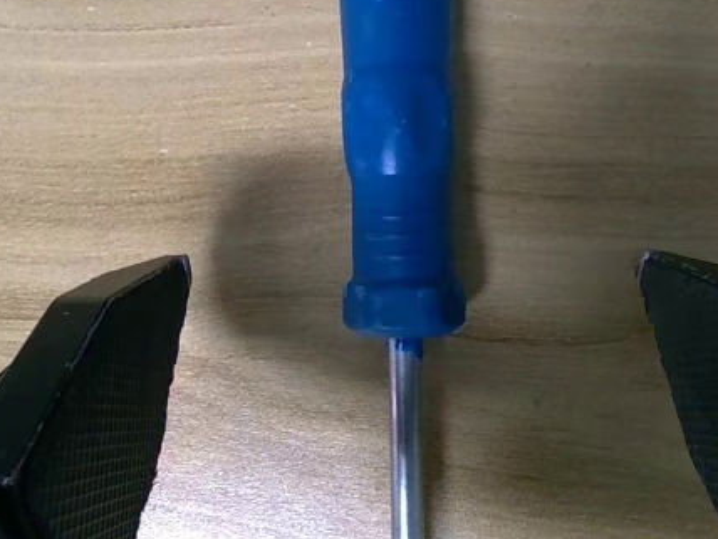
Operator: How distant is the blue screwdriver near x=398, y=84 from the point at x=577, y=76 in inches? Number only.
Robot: 1.3
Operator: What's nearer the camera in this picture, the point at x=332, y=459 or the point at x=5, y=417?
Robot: point at x=5, y=417
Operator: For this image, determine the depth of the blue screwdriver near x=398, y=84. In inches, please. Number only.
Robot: 3.9
